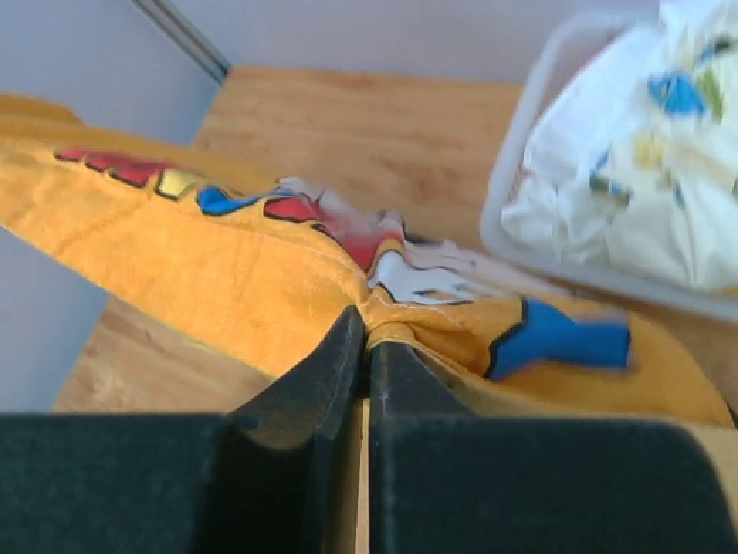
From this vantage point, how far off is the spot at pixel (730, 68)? 355 mm.
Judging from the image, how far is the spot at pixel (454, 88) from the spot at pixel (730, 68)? 368 mm.
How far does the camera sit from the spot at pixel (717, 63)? 360 mm.
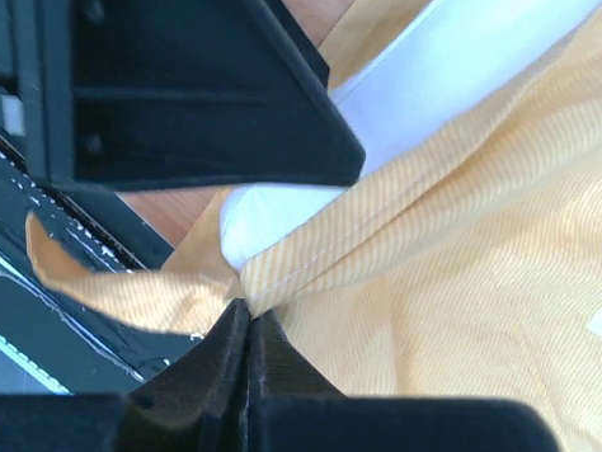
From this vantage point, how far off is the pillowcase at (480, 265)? 291 mm.
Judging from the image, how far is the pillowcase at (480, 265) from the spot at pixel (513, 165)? 96 mm.
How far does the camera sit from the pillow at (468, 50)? 222 mm.
